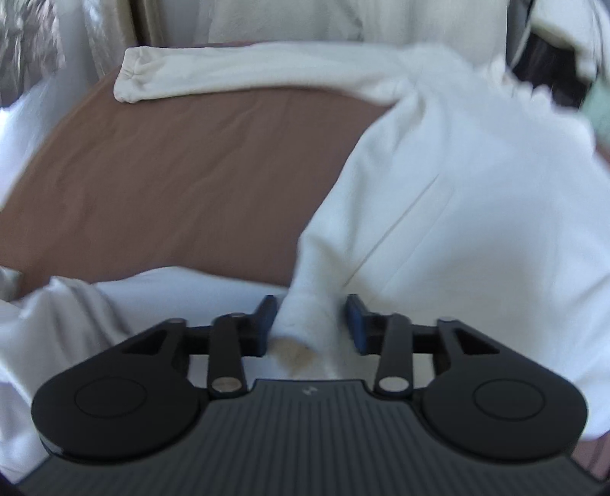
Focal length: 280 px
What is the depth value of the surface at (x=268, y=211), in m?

0.24 m

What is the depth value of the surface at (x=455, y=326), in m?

0.09 m

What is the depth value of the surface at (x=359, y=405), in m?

0.06 m

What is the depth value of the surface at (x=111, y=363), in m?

0.06 m

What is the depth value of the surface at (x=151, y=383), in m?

0.06 m

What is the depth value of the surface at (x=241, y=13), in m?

0.53 m

